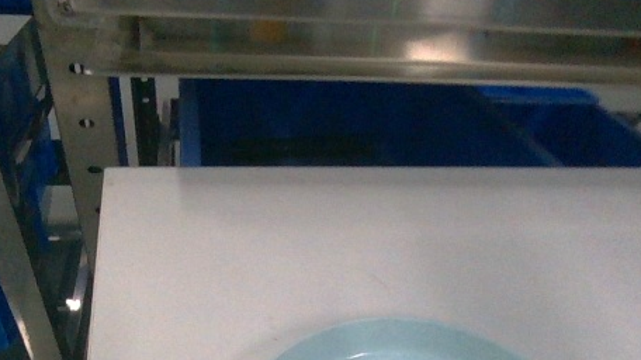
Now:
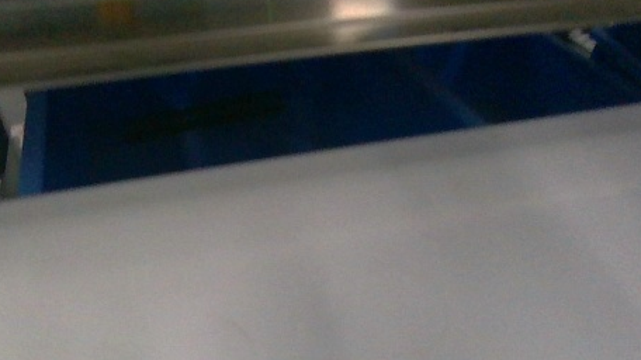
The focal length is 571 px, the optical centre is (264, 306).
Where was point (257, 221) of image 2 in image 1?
[392, 209]
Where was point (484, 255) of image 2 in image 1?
[573, 259]
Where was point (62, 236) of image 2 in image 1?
[240, 198]
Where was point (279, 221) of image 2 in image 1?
[409, 211]
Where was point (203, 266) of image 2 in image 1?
[350, 234]
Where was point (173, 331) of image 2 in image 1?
[328, 275]
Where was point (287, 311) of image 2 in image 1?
[416, 274]
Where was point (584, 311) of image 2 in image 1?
out of view
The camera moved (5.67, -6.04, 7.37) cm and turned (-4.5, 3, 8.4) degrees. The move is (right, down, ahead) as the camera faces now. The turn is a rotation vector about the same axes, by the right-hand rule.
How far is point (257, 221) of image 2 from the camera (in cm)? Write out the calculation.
Match in image 1: (392, 209)
Lens distortion: small
With the camera's turn undone = (392, 209) rotated by (4.5, -3, -8.4) degrees = (344, 148)
Shift in x = 344 − 257 = 87 px
Pixels from centre = 344 − 264 = 80 px
Depth = (focal length × move right − pixels from centre × move ahead) ÷ shift = (571 × 5.67 − 80 × 7.37) ÷ 87 = (3237.57 − 589.6) ÷ 87 = 2647.97 ÷ 87 = 30.4 cm
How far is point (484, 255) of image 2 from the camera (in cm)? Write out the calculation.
Match in image 1: (573, 259)
Lens distortion: small
With the camera's turn undone = (573, 259) rotated by (4.5, -3, -8.4) degrees = (526, 173)
Shift in y = 173 − 255 = -82 px
Pixels from centre = 173 − 306 = -133 px
Depth = (focal length × move down − pixels from centre × move ahead) ÷ shift = (571 × (-6.04) − (-133) × 7.37) ÷ (-82) = (-3448.84 − (-980.21)) ÷ (-82) = -2468.63 ÷ (-82) = 30.1 cm
